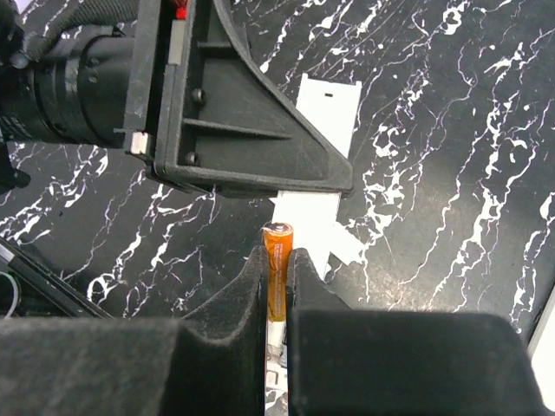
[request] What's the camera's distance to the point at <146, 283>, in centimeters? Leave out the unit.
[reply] 42.5
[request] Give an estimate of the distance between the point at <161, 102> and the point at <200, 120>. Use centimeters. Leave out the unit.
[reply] 1.8
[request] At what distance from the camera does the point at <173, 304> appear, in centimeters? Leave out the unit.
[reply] 41.3
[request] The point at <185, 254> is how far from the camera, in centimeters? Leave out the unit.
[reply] 42.8
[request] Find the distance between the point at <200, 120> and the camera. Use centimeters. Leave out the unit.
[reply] 16.6
